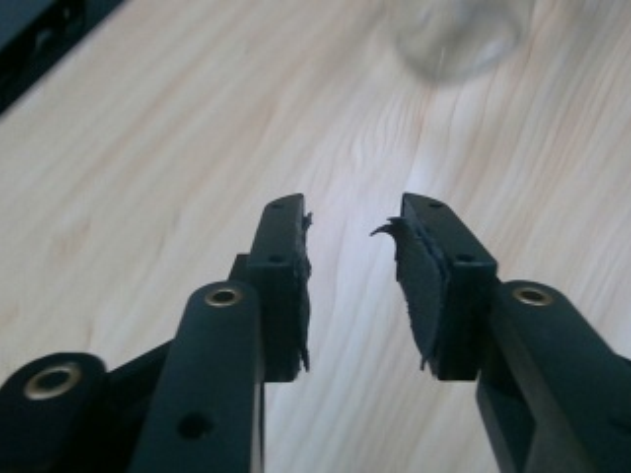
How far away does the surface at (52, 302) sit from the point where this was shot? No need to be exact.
27 cm
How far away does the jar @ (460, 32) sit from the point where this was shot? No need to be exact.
28 cm
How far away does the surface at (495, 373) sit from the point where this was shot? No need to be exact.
7 cm
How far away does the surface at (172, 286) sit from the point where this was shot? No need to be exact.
25 cm
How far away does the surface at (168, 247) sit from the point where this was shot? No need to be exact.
26 cm
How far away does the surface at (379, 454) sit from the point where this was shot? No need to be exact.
18 cm
